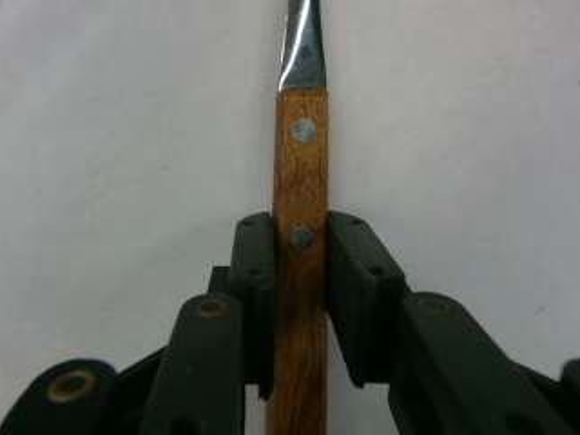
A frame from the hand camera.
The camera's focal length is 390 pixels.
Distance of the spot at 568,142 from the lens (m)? Around 0.117 meters.
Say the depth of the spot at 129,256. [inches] I'd estimate 4.3 inches.
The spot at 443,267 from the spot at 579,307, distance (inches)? About 1.6 inches, straight-line.
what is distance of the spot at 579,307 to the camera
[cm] I'd say 11.7 centimeters.
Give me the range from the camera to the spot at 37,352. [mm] It's roughly 107 millimeters from the lens.
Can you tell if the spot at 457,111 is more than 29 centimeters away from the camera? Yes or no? no
